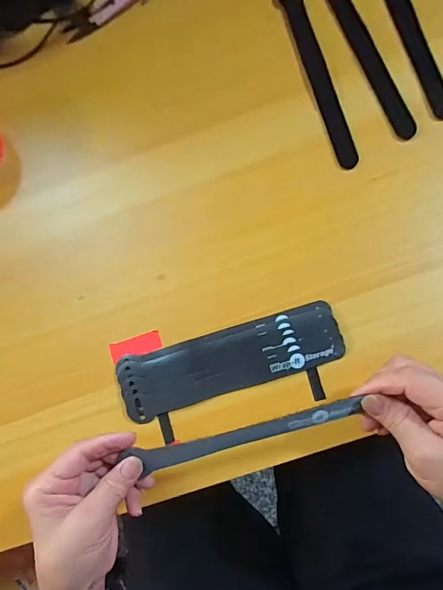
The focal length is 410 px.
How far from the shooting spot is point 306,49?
45.4cm

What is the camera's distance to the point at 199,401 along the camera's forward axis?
1.187 feet

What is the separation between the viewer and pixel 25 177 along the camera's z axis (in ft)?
1.483

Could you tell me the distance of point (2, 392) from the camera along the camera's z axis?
38.3 centimetres

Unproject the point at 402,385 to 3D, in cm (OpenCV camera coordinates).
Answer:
(12.2, 6.4, 27.4)

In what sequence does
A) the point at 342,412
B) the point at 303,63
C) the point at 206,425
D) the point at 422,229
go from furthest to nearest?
the point at 303,63
the point at 422,229
the point at 206,425
the point at 342,412

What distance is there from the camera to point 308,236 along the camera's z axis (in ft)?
1.299

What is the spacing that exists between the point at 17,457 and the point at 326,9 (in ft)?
1.700

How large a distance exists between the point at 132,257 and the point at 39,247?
0.094 metres

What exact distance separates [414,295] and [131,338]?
0.845 feet

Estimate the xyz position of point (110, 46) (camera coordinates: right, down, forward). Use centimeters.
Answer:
(-11.3, -23.8, 48.2)

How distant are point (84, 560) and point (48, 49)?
0.492 metres

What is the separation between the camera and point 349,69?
1.454 ft

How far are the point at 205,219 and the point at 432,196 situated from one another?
204 mm

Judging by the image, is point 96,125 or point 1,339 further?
point 96,125

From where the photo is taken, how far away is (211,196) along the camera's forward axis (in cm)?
41.5

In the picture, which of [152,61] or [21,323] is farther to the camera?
[152,61]

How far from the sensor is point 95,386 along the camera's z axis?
38.3 centimetres

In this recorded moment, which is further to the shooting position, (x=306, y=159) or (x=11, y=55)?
(x=11, y=55)

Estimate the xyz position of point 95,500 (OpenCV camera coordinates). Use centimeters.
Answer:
(-9.0, 14.7, 26.7)

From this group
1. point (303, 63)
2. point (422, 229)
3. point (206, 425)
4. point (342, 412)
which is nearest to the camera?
point (342, 412)

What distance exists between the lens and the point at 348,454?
46.2 cm

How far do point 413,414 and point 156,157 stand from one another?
0.329 meters
